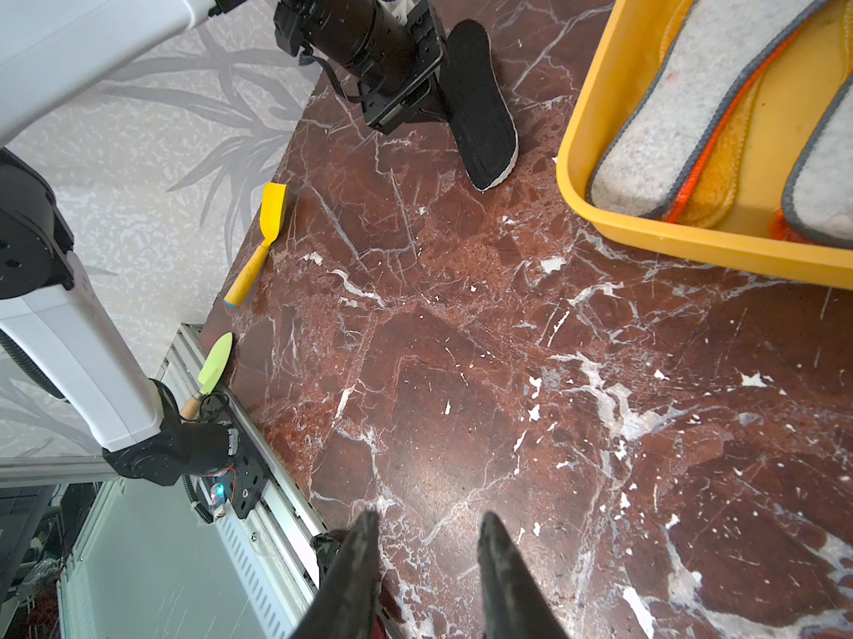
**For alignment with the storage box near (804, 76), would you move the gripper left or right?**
right

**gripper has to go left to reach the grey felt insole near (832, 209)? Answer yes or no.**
No

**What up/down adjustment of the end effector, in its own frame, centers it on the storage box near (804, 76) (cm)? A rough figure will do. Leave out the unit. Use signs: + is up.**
12

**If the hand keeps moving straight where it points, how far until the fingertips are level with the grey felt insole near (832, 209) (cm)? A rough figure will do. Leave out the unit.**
15

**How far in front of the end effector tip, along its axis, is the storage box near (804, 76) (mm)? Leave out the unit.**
232

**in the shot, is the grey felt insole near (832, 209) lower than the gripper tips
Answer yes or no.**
No

